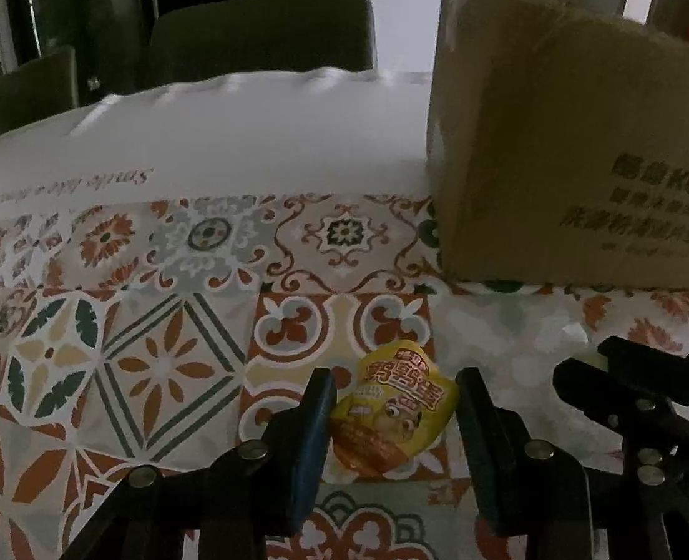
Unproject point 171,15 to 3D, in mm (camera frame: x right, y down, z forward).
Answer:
(-298, -422, 468)

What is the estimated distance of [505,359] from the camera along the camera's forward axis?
0.574 feet

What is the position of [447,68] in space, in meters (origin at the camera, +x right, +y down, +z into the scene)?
(0.055, -0.121, 0.190)

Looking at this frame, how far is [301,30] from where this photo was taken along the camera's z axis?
1.554 feet

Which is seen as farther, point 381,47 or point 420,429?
point 381,47

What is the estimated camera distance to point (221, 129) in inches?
13.88

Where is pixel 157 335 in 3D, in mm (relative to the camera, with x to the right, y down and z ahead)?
(-103, 30, 192)

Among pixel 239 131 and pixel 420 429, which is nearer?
pixel 420 429

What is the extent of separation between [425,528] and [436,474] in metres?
0.024

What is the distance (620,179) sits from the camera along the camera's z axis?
0.455ft

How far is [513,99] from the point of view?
12.3 cm

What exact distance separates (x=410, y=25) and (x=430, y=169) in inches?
42.05

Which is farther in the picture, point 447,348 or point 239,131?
point 239,131

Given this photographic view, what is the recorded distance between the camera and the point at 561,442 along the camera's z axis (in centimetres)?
14.3

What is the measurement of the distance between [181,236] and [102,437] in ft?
0.465

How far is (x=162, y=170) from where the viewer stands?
30.6 cm

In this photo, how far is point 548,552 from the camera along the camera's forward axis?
45 mm

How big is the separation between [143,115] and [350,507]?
477 mm

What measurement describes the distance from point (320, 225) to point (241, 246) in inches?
2.06

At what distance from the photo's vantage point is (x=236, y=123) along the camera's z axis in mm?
359

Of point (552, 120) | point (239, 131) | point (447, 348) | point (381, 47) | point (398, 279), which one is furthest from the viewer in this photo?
point (381, 47)

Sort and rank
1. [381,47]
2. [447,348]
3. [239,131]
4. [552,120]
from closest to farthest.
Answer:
[552,120] → [447,348] → [239,131] → [381,47]

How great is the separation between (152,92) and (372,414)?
21.96 inches
